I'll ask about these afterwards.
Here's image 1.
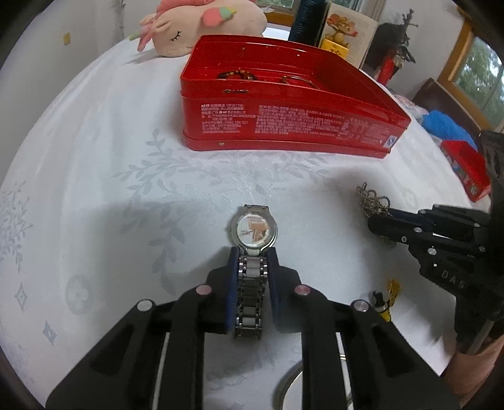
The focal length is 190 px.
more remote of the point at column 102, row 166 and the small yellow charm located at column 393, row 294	The point at column 102, row 166.
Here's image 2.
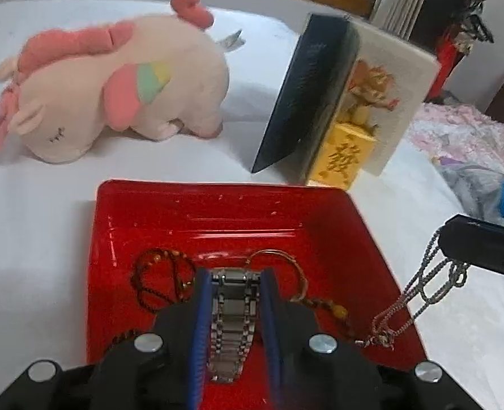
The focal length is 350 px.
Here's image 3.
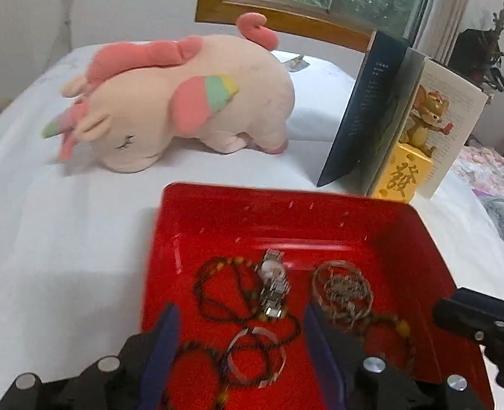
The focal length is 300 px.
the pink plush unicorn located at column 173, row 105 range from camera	0.28 meters.
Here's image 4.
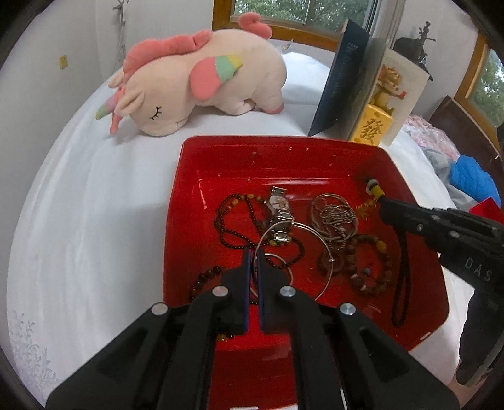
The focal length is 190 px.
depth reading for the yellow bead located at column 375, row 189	0.14 meters.
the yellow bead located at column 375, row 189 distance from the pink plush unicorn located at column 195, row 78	0.23 meters.
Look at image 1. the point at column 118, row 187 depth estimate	0.13 meters.
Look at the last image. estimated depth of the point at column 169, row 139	0.27 meters.
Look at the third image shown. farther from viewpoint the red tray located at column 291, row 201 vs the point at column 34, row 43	The point at column 34, row 43.
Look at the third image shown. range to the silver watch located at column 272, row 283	0.24 meters.
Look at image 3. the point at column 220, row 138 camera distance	0.37 meters.
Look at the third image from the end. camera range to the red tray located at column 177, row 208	0.33 meters.
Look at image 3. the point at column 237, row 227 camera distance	0.28 meters.
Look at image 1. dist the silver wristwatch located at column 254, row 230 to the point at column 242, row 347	0.08 meters.
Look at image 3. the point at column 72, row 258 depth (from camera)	0.24 meters.
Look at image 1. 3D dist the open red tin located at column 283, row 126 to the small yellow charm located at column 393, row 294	0.17 meters.
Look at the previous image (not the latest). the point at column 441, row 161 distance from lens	0.39 meters.
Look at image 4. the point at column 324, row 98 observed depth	0.24 meters.
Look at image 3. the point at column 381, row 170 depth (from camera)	0.33 meters.
